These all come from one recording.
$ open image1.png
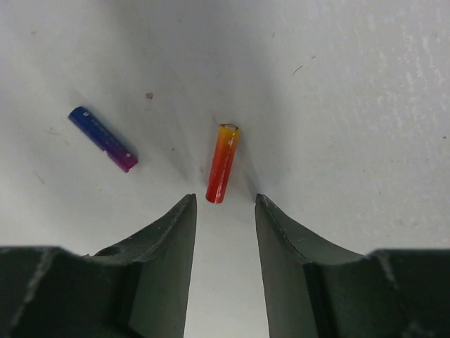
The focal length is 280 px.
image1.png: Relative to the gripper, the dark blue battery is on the left.
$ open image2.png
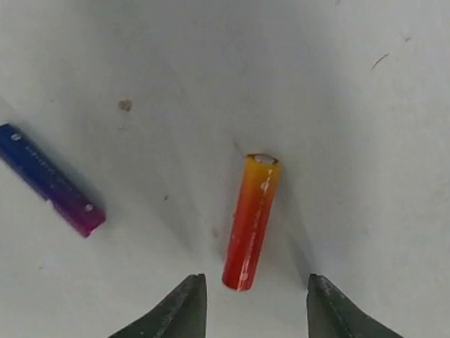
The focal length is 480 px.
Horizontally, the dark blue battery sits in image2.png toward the left.
